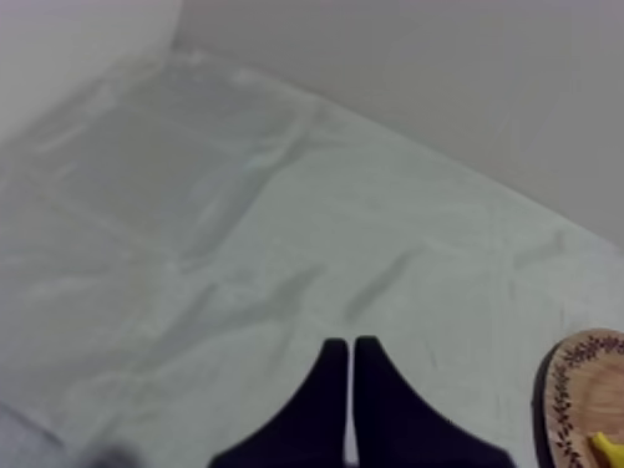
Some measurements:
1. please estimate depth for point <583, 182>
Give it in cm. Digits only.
62.5
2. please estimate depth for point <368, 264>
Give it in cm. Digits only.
44.1
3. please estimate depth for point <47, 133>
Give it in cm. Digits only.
45.2
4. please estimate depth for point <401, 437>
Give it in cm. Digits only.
7.0
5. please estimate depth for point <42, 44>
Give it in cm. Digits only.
42.9
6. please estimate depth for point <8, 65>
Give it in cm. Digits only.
39.0
